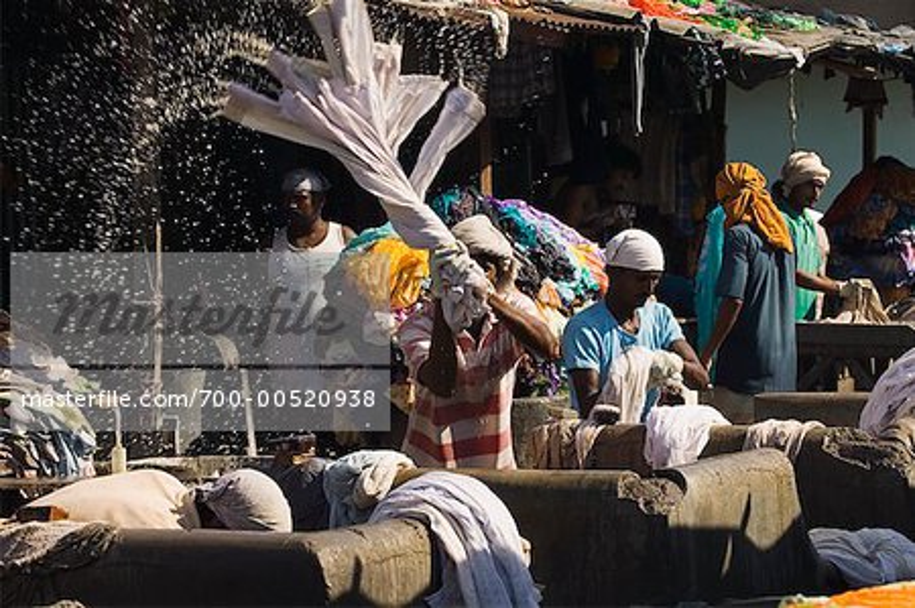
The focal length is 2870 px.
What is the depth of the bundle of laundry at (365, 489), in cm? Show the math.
Edge pixels: (326, 467), (415, 467)
Real size ≈ 27.6 cm
Size in pixels = 415 - 326 = 89 px
Distance = focal length × real size / size in pixels = 2870 × 27.6 / 89 = 890.0 cm
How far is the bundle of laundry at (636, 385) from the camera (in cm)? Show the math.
Edge pixels: (600, 390), (684, 390)
Real size ≈ 31.4 cm
Size in pixels = 684 - 600 = 84 px
Distance = focal length × real size / size in pixels = 2870 × 31.4 / 84 = 1072.8 cm
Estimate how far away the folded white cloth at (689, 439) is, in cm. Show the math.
Edge pixels: (644, 425), (731, 425)
Real size ≈ 31.6 cm
Size in pixels = 731 - 644 = 87 px
Distance = focal length × real size / size in pixels = 2870 × 31.6 / 87 = 1042.4 cm
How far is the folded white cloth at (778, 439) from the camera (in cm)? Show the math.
Edge pixels: (742, 449), (825, 426)
Real size ≈ 30.9 cm
Size in pixels = √((825 - 742)² + (449 - 426)²) = 86 px
Distance = focal length × real size / size in pixels = 2870 × 30.9 / 86 = 1031.2 cm
